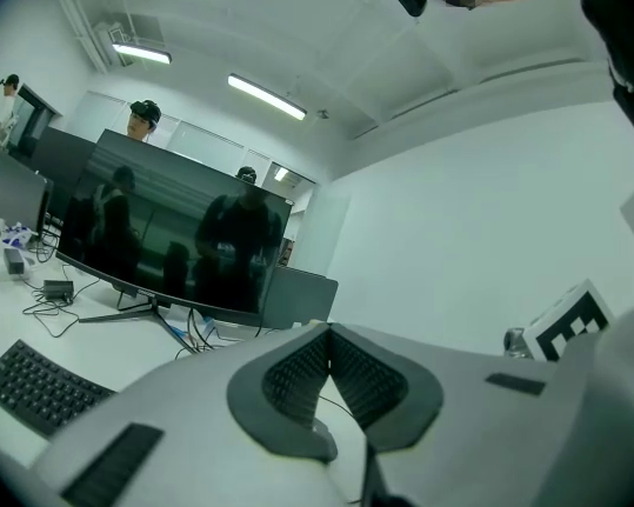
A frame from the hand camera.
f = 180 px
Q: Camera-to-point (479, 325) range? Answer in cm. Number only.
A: 78.4
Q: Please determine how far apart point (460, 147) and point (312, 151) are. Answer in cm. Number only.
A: 248.6
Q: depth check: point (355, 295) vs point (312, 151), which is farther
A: point (312, 151)
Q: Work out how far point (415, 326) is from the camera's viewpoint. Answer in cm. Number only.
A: 115.4
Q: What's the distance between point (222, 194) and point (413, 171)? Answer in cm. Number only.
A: 178.6
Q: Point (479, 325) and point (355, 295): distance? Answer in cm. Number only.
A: 115.6
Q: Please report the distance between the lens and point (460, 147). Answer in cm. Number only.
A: 109.4
